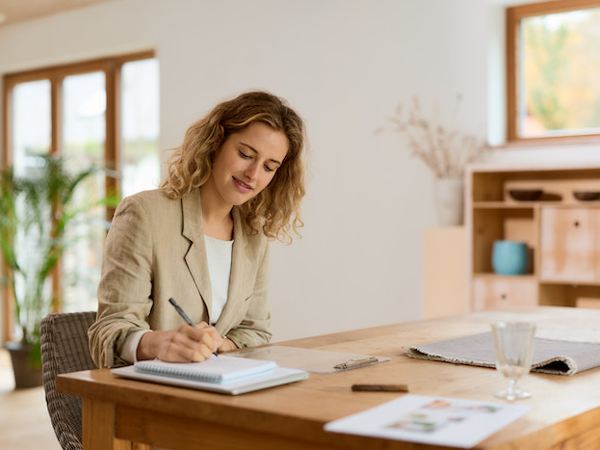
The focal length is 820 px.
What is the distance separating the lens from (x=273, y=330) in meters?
5.60

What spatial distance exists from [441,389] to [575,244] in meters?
2.87

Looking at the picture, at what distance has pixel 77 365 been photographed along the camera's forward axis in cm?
225

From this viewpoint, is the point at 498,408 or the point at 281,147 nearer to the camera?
the point at 498,408

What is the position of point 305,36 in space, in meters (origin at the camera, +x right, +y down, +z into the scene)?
(0.04, -1.25, 5.42)

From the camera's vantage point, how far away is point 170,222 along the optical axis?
2104 mm

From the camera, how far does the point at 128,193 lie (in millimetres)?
6708

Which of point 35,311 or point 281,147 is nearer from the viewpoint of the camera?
point 281,147

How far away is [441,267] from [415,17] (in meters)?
1.52

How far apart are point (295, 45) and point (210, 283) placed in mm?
3613

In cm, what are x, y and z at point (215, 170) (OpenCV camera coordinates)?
(-23, -15, 224)

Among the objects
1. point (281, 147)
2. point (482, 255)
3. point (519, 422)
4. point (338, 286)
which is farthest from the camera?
point (338, 286)

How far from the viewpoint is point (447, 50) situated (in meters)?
4.80

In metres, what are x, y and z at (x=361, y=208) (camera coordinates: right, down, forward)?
(0.39, -0.10, 5.17)

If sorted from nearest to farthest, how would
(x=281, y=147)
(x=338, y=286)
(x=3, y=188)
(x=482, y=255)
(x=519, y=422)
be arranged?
(x=519, y=422) → (x=281, y=147) → (x=482, y=255) → (x=338, y=286) → (x=3, y=188)

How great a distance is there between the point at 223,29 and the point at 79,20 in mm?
1571

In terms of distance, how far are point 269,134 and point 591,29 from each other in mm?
2931

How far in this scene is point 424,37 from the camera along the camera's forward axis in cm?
489

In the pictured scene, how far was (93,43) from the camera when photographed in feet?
21.8

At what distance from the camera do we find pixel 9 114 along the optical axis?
24.9ft

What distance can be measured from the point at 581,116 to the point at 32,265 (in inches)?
159

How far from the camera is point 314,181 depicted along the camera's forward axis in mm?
5376

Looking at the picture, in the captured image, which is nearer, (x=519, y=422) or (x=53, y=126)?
(x=519, y=422)
